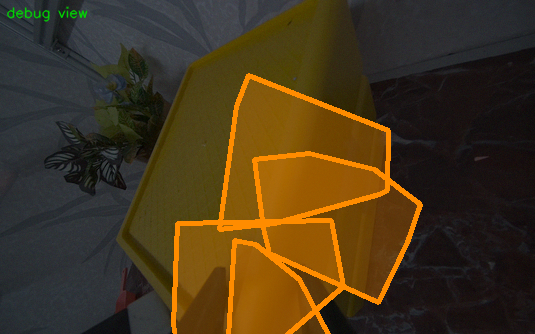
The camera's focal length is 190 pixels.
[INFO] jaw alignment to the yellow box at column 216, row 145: 3.7 centimetres to the left and 3.5 centimetres up
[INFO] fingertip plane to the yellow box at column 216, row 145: 8.2 centimetres
